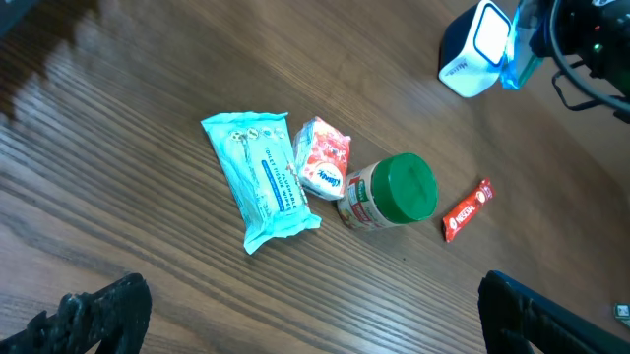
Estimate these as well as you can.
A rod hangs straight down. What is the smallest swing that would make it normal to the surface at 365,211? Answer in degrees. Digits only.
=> 89
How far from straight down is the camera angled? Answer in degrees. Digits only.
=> 35
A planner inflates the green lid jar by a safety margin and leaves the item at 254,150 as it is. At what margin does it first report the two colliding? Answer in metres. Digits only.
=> 0.04
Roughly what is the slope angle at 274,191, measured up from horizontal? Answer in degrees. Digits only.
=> 12
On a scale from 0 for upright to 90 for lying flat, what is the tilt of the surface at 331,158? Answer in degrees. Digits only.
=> 90
